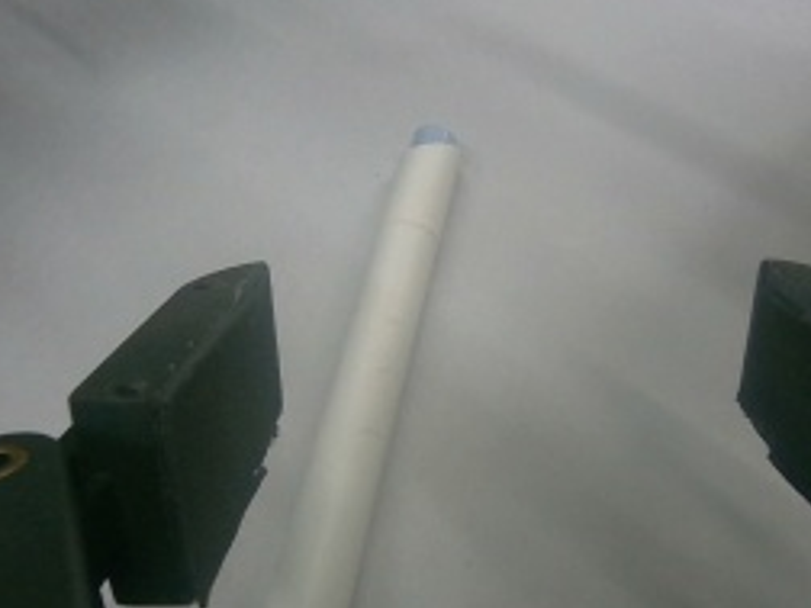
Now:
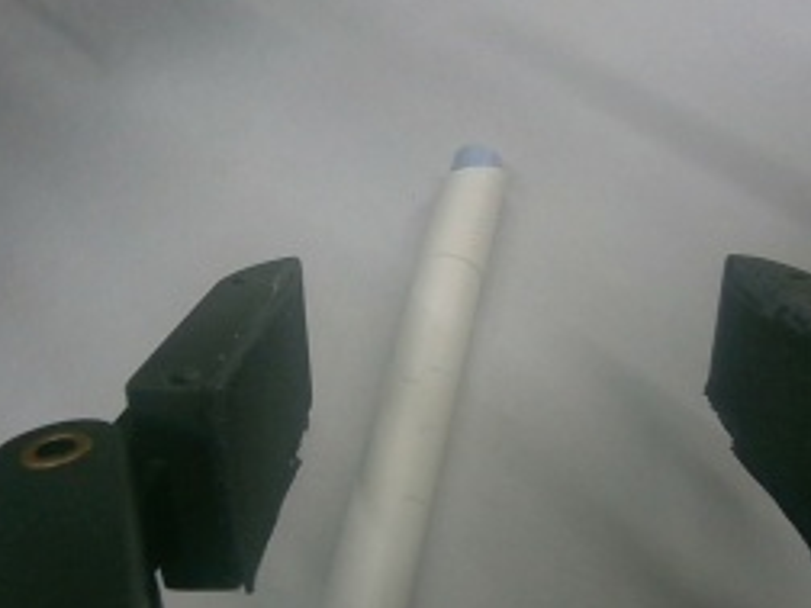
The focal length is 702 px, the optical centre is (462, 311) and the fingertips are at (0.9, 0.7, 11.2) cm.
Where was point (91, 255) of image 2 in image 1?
[85, 238]
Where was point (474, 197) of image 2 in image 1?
[430, 171]
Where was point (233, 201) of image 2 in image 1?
[212, 185]
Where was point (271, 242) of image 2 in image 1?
[247, 222]
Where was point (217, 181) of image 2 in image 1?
[198, 168]
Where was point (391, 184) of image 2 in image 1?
[356, 165]
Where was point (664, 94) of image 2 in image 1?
[611, 78]
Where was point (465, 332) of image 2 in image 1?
[419, 297]
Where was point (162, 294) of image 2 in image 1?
[149, 270]
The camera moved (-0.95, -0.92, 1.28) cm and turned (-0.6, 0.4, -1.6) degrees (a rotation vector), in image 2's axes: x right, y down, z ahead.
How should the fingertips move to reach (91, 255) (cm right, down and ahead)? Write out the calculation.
Same point in image 1: (85, 238)
Lens distortion: small
With the camera's turn undone = (85, 238) rotated by (0.6, -0.4, 1.6) degrees = (80, 220)
Parallax in y = 220 - 255 = -35 px
Pixels from centre = 220 - 311 = -91 px
Depth = (focal length × move down - pixels from centre × move ahead) / parallax = (702 × (-0.92) - (-91) × 1.28) / (-35) = (-645.84 - (-116.48)) / (-35) = -529.36 / (-35) = 15.1 cm
Right of the camera = (x - centre x) × depth / focal length = (91 - 462) × 15.1 / 702 = -8.0 cm
Down from the camera = (y - centre y) × depth / focal length = (255 - 311) × 15.1 / 702 = -1.2 cm
From the fingertips = (right, down, depth) - fingertips = (-8.0, -1.2, 15.1) - (0.9, 0.7, 11.2) = (-8.9, -1.9, 3.9) cm
Would the fingertips close on that exact spot? no
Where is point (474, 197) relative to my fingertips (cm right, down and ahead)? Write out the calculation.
Same point in image 1: (430, 171)
Lens distortion: small
With the camera's turn undone = (430, 171) rotated by (0.6, -0.4, 1.6) degrees = (429, 162)
Parallax in x = 429 - 474 = -45 px
Pixels from centre = 429 - 462 = -33 px
Depth = (focal length × move right - pixels from centre × move ahead) / parallax = (702 × (-0.95) - (-33) × 1.28) / (-45) = (-666.9 - (-42.24)) / (-45) = -624.66 / (-45) = 13.9 cm
Right of the camera = (x - centre x) × depth / focal length = (474 - 462) × 13.9 / 702 = 0.2 cm
Down from the camera = (y - centre y) × depth / focal length = (197 - 311) × 13.9 / 702 = -2.3 cm
From the fingertips = (right, down, depth) - fingertips = (0.2, -2.3, 13.9) - (0.9, 0.7, 11.2) = (-0.7, -3.0, 2.7) cm
Would the fingertips close on that exact spot? no
